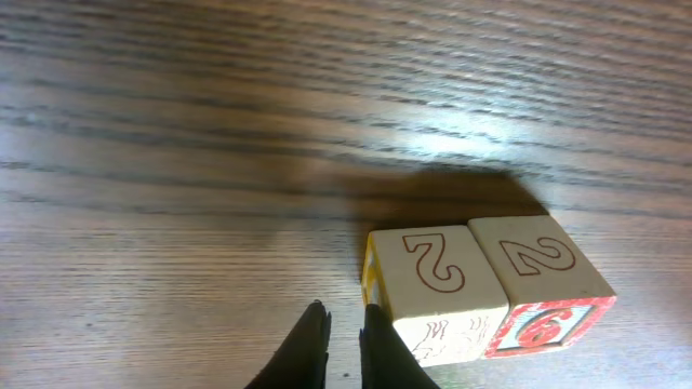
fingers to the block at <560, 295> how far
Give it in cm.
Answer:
5.6 centimeters
